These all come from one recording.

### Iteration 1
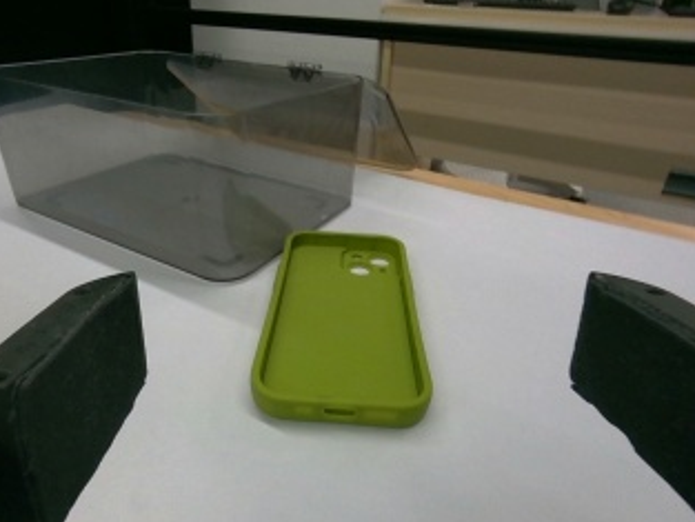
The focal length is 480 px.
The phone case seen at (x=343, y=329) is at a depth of 248 mm.

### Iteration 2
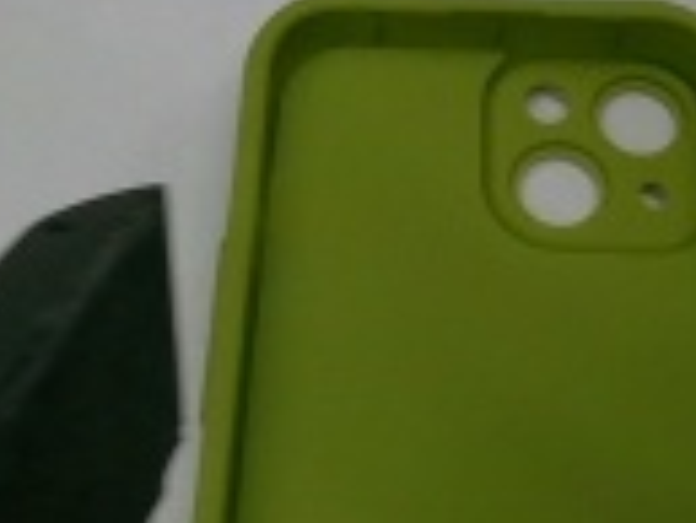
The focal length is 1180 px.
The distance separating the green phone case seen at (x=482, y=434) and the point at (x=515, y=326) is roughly 17 mm.
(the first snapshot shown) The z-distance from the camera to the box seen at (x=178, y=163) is 248 mm.
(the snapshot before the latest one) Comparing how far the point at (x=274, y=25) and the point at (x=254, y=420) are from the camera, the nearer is the point at (x=254, y=420).
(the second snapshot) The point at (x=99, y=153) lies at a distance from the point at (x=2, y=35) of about 29 mm.
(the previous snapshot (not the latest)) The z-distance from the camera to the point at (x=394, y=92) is 1499 mm.
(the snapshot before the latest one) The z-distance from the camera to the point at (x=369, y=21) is 1134 mm.
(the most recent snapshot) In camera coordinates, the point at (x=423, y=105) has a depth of 183 mm.
